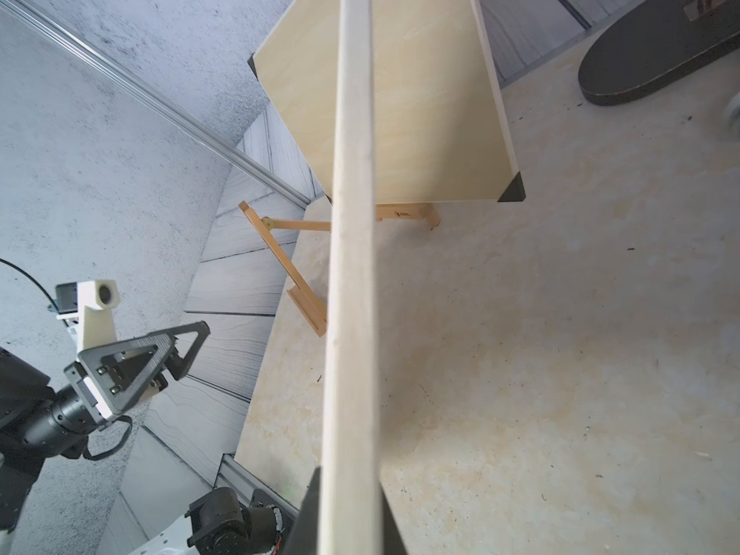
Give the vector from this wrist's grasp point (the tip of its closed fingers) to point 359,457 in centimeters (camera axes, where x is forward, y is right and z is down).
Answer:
(-2.9, 0.4, -2.0)

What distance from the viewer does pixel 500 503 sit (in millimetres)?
322

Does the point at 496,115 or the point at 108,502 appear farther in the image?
the point at 108,502

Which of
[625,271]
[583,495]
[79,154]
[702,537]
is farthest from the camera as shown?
[79,154]

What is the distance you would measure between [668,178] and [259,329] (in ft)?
2.726

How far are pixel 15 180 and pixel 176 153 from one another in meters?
0.317

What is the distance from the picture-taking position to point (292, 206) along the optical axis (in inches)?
38.31

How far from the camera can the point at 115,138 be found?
699 mm

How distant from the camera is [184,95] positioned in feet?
2.491

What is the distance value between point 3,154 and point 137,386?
0.653m

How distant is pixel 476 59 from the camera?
1.050 feet

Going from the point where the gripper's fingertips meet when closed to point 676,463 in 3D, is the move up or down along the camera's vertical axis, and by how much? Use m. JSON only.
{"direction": "down", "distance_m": 0.080}

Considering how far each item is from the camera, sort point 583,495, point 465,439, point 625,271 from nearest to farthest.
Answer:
1. point 583,495
2. point 625,271
3. point 465,439

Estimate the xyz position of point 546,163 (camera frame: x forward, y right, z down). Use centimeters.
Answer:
(43.4, 22.8, -13.8)

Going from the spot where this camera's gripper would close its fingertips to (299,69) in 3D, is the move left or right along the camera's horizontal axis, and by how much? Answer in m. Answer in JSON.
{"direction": "left", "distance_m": 0.097}

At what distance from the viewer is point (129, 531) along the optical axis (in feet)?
2.234

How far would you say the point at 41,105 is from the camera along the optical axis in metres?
0.614

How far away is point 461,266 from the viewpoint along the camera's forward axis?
46.7 centimetres

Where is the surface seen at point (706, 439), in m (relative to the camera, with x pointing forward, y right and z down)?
(0.250, 0.252, 0.114)

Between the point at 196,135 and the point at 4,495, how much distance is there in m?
0.746

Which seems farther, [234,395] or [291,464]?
[234,395]

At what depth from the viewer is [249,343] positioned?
0.834m

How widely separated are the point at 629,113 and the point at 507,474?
0.397 meters

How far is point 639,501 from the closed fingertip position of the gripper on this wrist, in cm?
30.0

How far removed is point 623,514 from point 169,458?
2.936 feet

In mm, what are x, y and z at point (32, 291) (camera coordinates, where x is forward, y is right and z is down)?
(573, -684, 25)
